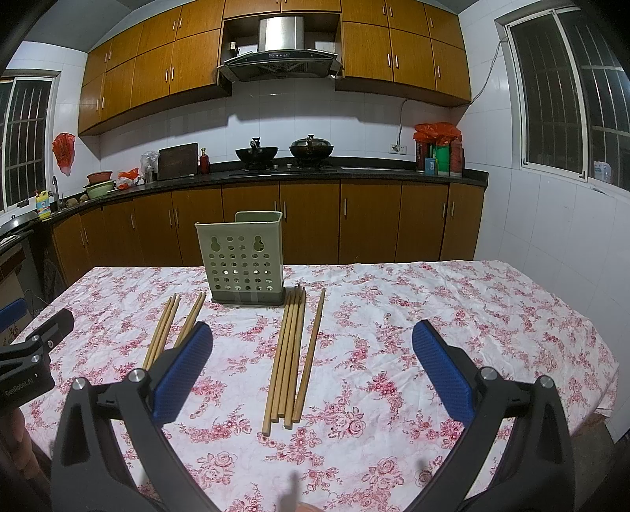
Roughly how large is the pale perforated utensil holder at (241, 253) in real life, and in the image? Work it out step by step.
Physical size ≈ 15.6 cm
Opposite edges: (238, 212), (241, 303)
Apparent size = sqrt((241 - 238)^2 + (303 - 212)^2) = 91 px
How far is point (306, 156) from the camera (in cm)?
158.9
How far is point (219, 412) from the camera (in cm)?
20.2
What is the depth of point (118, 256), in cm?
154.8
